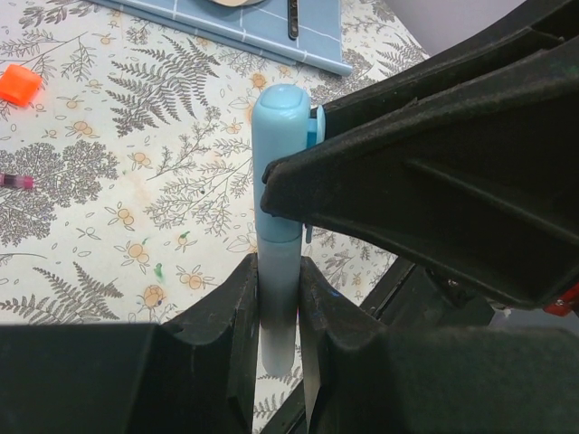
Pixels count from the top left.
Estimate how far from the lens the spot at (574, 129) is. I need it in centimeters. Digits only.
7.4
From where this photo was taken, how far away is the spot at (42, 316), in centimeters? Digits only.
27.5
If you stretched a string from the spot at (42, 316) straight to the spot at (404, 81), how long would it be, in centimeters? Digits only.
30.7
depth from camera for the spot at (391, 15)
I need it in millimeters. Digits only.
605
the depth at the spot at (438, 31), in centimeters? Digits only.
62.1
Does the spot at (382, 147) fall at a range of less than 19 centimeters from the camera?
yes
